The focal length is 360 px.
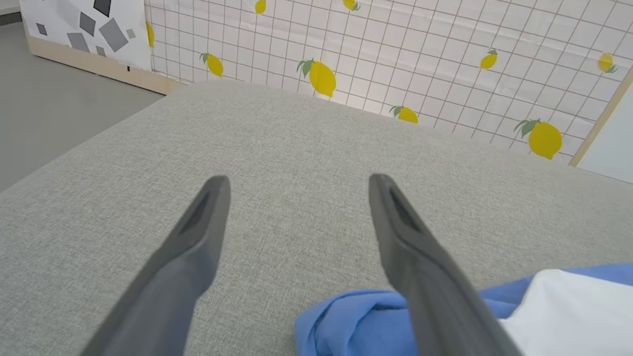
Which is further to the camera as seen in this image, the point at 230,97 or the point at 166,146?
the point at 230,97

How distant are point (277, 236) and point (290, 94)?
275 millimetres

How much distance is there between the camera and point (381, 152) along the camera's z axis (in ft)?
1.232

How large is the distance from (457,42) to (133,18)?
917 millimetres

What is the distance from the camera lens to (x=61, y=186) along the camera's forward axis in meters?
0.272

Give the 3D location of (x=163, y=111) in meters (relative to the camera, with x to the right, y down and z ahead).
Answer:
(-0.179, -0.078, 0.397)

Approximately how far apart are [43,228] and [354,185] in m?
0.244

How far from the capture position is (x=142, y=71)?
3.607 feet

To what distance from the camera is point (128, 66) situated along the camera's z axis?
3.623 feet

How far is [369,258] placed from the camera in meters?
0.255

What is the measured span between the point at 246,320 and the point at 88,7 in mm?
1224

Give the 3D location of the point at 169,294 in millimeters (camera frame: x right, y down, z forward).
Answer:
(-30, 24, 72)

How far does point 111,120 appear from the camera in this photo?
0.953 meters

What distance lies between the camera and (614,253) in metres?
0.309

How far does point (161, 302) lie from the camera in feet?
0.226

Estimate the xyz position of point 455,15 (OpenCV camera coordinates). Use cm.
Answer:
(31.9, -37.5, 81.8)

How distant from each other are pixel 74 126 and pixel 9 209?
81.2 centimetres

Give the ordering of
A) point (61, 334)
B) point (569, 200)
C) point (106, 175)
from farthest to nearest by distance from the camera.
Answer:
point (569, 200)
point (106, 175)
point (61, 334)

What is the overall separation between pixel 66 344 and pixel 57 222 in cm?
10.1

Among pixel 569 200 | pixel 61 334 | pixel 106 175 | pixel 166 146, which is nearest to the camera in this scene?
pixel 61 334

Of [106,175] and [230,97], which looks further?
[230,97]

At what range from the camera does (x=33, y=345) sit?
0.577 feet

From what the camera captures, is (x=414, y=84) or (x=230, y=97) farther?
(x=414, y=84)
